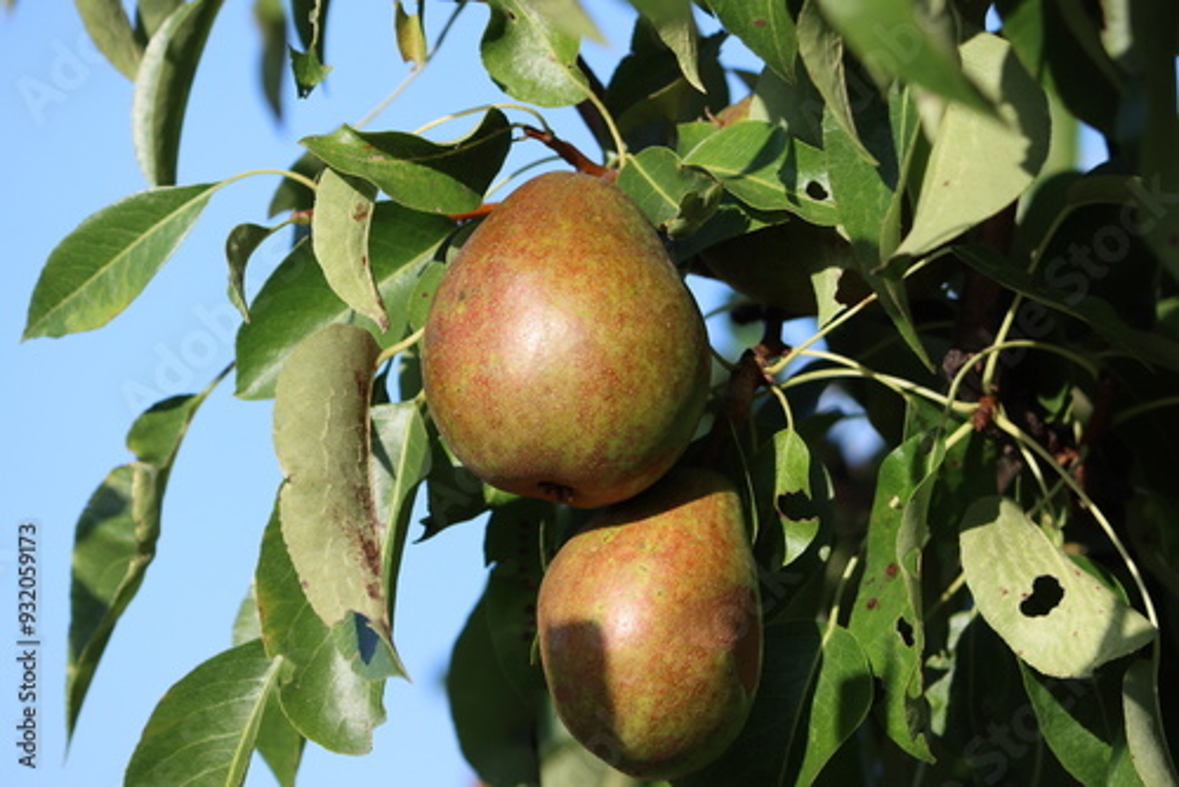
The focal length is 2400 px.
Looking at the pear located at (564,347), how wide is it?
(A) 38 mm
(B) 76 mm
B
What's the end-to-end length of the green leaf located at (119,540)?
(A) 49 mm
(B) 449 mm
(C) 103 mm
(D) 215 mm
C
Depth check: which is nearer the camera, the leaf with hole located at (1043,594) or the green leaf located at (119,540)?
(A) the green leaf
(B) the leaf with hole
B
Looking at this photo, what's the depth of the pear located at (564,347)?
(A) 336 mm
(B) 540 mm
B
